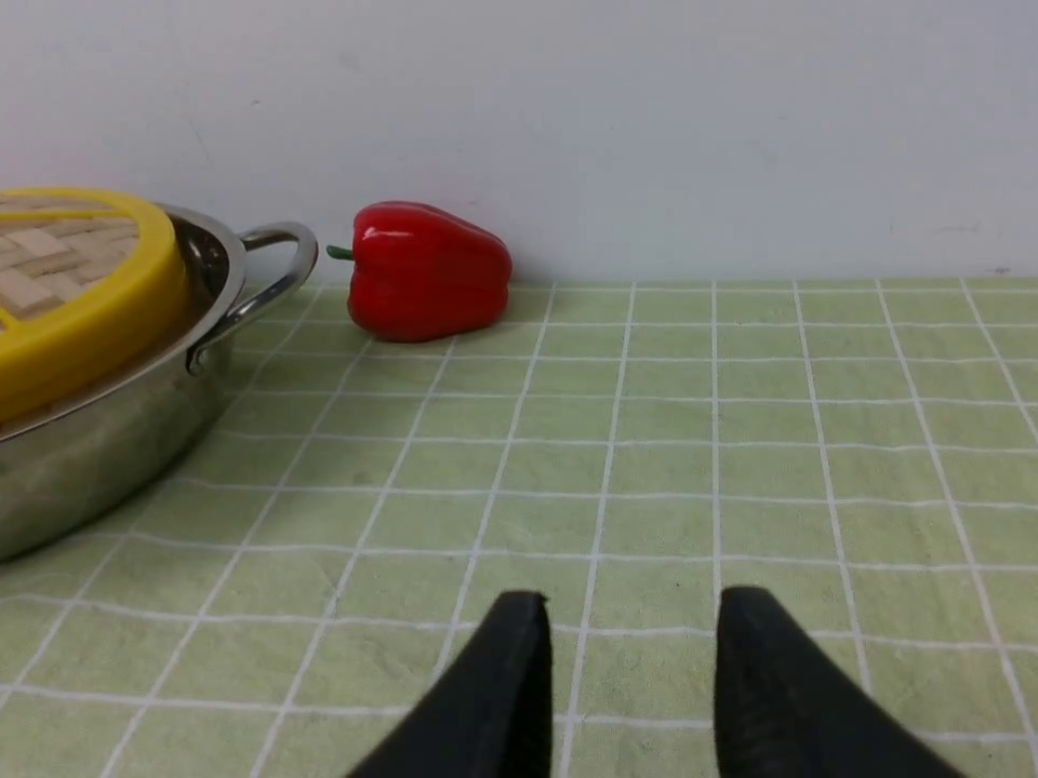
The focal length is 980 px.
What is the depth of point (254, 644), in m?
0.317
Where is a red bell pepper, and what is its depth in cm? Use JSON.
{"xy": [429, 270], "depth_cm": 48.9}
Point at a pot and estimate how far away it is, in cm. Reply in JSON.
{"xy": [50, 477], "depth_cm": 33.7}
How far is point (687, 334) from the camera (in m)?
0.493
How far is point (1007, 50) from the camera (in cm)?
47.5
